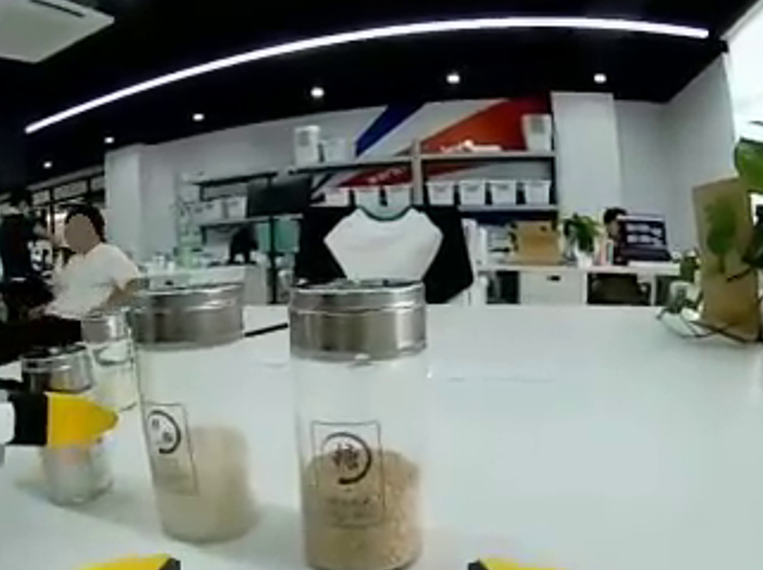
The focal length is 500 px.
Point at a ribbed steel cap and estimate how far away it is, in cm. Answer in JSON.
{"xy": [345, 317], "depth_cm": 17.4}
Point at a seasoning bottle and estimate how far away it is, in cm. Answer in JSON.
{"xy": [77, 471], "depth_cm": 25.8}
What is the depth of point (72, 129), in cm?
514.9
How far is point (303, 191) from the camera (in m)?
3.99
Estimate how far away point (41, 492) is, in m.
0.27
